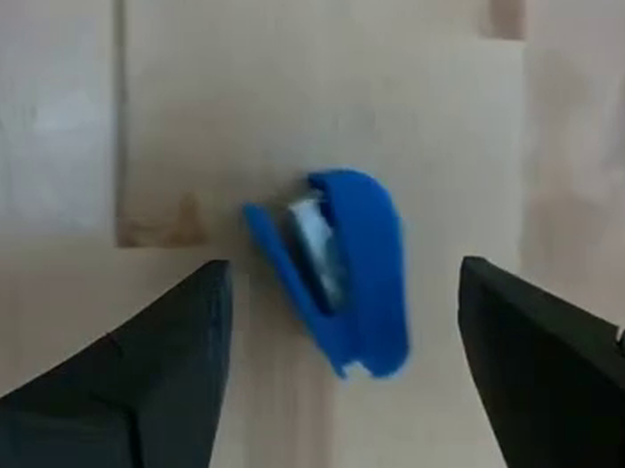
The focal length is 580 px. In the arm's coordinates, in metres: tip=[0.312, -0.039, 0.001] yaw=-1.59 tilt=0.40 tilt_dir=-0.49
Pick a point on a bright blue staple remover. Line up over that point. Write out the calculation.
Bright blue staple remover: pixel (340, 271)
Spot straight below the gripper: (359, 293)
Error right in the image: about -0.003 m
Error up in the image: about 0.004 m
Image right, in the arm's axes = (cos(yaw), sin(yaw)) = (cos(-1.59), sin(-1.59)) = (-0.019, -1.000)
Image up, in the arm's axes = (-sin(yaw), cos(yaw)) = (1.000, -0.019)
Move = error right * image right + error up * image up = -0.003 * (-0.019, -1.000) + 0.004 * (1.000, -0.019) = (0.004, 0.003) m
Target = tip + move = (0.312, -0.039) + (0.004, 0.003) = (0.316, -0.036) m
Length of the move = sqrt(0.004^2 + 0.003^2) = 0.005 m
Already lined up (within 0.02 m)? 0.005 < 0.02, so yes
